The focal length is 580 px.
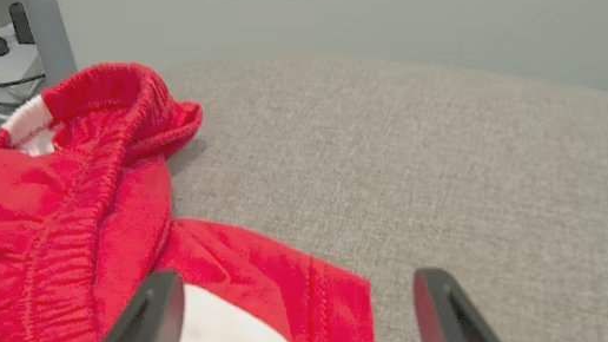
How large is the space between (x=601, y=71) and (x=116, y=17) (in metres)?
0.518

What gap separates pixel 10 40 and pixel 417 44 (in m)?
0.848

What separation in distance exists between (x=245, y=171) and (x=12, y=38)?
3.478 feet

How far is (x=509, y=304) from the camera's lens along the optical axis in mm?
164

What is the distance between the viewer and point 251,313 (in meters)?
0.142

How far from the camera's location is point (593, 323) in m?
0.157

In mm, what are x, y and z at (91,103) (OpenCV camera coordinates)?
(-85, -27, 240)

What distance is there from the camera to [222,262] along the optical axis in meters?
0.162

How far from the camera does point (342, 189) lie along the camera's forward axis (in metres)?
0.211

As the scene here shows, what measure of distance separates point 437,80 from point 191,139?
0.125 m

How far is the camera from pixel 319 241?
18.9 cm

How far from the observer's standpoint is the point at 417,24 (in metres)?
0.579

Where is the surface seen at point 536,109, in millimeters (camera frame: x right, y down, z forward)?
(107, -28, 267)

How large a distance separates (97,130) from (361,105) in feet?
0.370

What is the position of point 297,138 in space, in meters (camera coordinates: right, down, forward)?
(-0.002, -0.013, 0.242)

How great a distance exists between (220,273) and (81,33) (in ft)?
2.115

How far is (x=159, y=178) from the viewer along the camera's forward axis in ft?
0.639

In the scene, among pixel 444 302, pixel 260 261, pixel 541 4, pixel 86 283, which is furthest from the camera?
pixel 541 4

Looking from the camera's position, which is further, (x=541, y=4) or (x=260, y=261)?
(x=541, y=4)

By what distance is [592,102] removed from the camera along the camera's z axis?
0.273 meters

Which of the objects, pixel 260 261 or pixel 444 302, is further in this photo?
pixel 260 261

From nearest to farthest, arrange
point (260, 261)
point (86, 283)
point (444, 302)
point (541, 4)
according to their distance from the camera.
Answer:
1. point (444, 302)
2. point (86, 283)
3. point (260, 261)
4. point (541, 4)

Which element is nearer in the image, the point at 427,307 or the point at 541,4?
the point at 427,307
